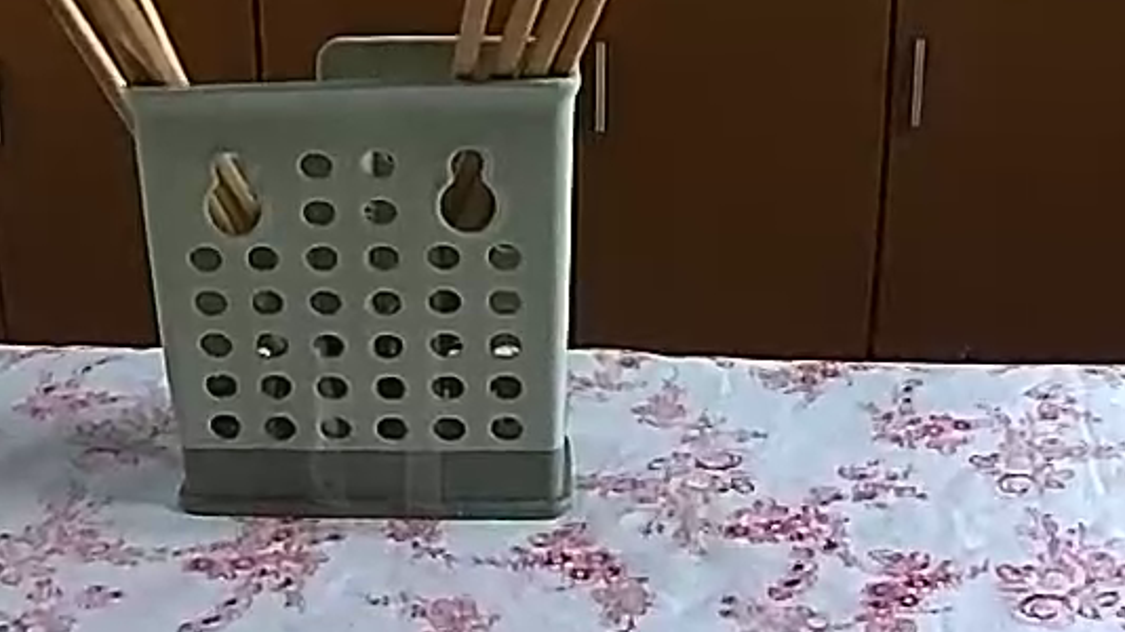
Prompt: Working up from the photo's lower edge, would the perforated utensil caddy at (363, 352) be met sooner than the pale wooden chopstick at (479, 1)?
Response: yes

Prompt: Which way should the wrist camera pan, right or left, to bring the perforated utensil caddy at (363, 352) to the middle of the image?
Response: left

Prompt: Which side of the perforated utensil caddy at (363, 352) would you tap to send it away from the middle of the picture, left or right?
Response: right

